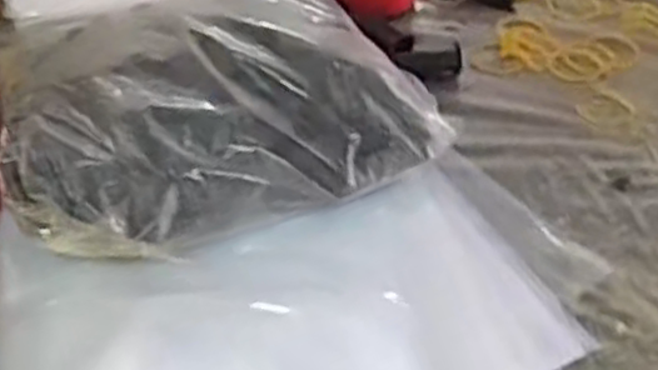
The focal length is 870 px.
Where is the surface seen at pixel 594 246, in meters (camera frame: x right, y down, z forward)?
(0.154, 0.038, 0.535)

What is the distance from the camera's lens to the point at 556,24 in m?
0.711

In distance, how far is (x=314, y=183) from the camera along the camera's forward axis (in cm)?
53.0

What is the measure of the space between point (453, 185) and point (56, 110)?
251mm

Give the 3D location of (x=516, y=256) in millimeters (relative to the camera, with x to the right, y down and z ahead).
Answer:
(107, 43, 523)

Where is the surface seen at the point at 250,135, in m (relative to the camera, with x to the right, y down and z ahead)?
(-0.048, -0.029, 0.521)

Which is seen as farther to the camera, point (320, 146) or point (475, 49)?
point (475, 49)

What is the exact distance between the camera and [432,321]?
485mm

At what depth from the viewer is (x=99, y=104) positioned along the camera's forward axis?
1.707 feet

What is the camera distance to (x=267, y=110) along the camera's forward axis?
53.0cm

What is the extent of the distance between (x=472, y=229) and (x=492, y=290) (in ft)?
0.154

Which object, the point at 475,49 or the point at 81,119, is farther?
the point at 475,49

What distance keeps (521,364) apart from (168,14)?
0.314m

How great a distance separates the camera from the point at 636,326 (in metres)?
0.492

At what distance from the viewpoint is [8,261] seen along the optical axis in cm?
49.5

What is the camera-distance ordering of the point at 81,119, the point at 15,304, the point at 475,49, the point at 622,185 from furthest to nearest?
the point at 475,49 → the point at 622,185 → the point at 81,119 → the point at 15,304

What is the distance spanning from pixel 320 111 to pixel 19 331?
0.219m

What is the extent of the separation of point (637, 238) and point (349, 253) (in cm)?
17.2

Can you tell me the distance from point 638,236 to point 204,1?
0.313m

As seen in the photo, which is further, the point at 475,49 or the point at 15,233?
the point at 475,49

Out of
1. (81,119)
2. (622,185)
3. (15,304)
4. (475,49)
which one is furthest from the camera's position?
(475,49)

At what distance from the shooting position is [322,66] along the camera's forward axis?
0.539 meters

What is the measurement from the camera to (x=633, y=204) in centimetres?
56.5
